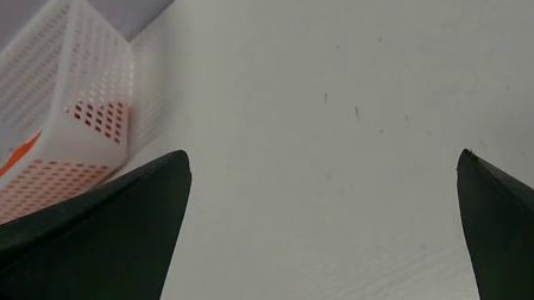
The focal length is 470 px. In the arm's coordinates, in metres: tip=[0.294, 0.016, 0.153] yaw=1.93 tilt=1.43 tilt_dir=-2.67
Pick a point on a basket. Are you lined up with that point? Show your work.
Basket: at (41, 145)
Going straight down, the gripper lands at: (495, 249)
Gap right in the picture ≈ -0.363 m
Gap up in the picture ≈ 0.118 m
Picture right, in the arm's axes = (cos(yaw), sin(yaw)) = (cos(1.93), sin(1.93)) = (-0.352, 0.936)
Picture up, in the arm's axes = (-sin(yaw), cos(yaw)) = (-0.936, -0.352)
Move = gap right × picture right + gap up × picture up = -0.363 × (-0.352, 0.936) + 0.118 × (-0.936, -0.352) = (0.017, -0.381) m
New position = tip + move = (0.294, 0.016) + (0.017, -0.381) = (0.311, -0.365) m
Distance to move = √(0.017² + (-0.381)²) = 0.381 m
Lined up (within 0.02 m)? 0.381 ≥ 0.02, so no
